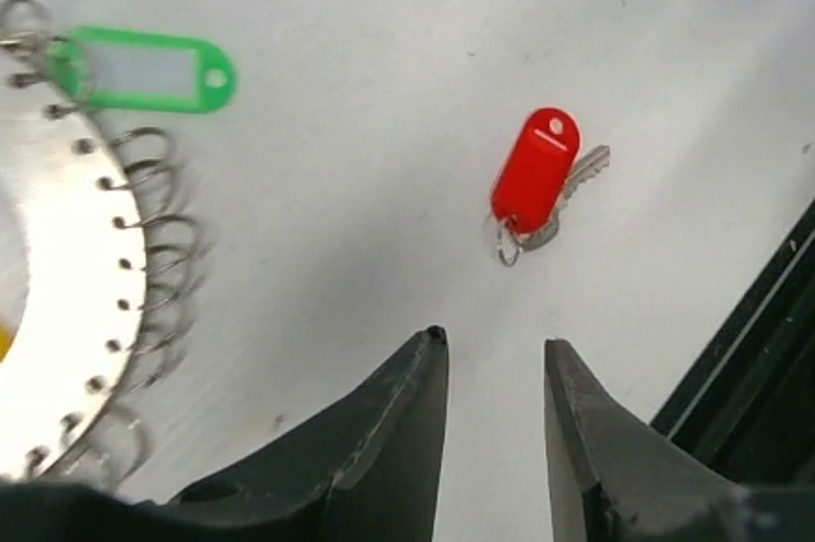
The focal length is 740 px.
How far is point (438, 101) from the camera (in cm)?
25.0
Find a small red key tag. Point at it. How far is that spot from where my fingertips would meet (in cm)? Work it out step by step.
Where the fingertips would meet: at (490, 351), depth ≈ 14.9 cm
Small red key tag: at (529, 184), depth ≈ 25.7 cm
Forward = object depth − fingertip depth = 25.7 − 14.9 = 10.8 cm
Right of the fingertips ≈ 1.0 cm
Down from the fingertips ≈ -4.6 cm
Total distance = √(forward² + right² + down²) = √(10.8² + 1.0² + (-4.6)²) = 11.8 cm
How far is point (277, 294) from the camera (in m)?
0.228
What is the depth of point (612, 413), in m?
0.101
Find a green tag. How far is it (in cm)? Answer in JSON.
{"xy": [214, 75], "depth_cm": 22.0}
